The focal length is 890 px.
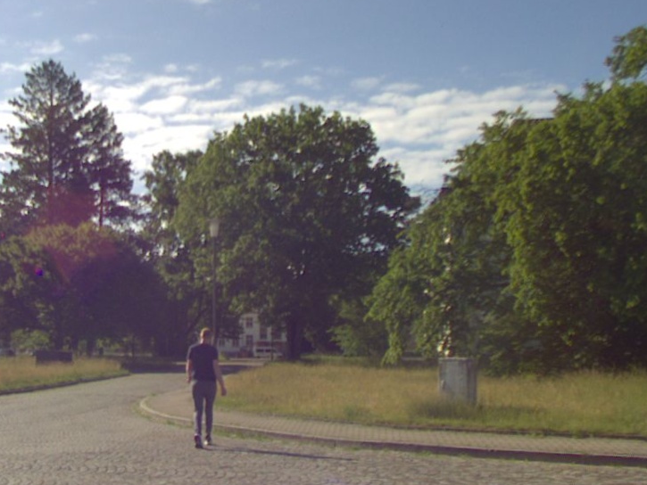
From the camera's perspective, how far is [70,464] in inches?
456

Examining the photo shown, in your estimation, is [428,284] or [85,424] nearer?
[85,424]

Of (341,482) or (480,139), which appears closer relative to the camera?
(341,482)

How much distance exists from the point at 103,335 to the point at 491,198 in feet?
126

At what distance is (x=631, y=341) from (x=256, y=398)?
17425 mm

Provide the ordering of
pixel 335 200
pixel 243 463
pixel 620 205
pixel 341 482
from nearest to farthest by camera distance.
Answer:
pixel 341 482 < pixel 243 463 < pixel 620 205 < pixel 335 200

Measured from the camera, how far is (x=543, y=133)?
3223cm

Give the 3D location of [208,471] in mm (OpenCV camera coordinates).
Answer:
(-1431, 2838, 11250)

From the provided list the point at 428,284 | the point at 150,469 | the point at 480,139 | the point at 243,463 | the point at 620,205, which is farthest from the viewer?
the point at 480,139

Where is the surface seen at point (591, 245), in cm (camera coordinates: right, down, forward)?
(780, 18, 2997)

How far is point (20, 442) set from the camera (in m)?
14.4

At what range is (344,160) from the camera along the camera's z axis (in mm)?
61940

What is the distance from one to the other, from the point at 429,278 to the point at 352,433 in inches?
698

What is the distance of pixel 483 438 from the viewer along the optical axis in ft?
51.1

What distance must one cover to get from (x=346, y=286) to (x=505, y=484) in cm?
5463

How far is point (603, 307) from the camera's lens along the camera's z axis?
1366 inches

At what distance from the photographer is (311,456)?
1384 cm

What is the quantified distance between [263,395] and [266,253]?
41.8 metres

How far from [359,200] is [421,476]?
189 feet

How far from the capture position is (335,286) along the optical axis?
216 feet

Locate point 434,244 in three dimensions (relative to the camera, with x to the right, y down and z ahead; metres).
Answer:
(4.37, 0.14, 39.59)

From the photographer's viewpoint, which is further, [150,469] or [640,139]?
[640,139]

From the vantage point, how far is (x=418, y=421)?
1687 cm
